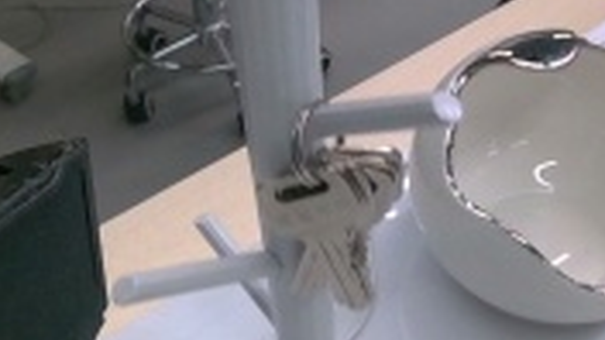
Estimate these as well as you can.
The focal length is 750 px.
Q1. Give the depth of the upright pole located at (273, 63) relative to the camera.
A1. It's 6.5 in away.

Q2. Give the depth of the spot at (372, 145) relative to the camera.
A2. It's 18.3 in away.

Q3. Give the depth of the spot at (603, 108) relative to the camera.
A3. It's 13.6 in away.

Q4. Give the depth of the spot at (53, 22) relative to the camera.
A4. It's 66.8 in away.

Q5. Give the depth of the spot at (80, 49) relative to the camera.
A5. It's 64.0 in away.

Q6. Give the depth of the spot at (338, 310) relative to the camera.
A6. It's 13.9 in away.

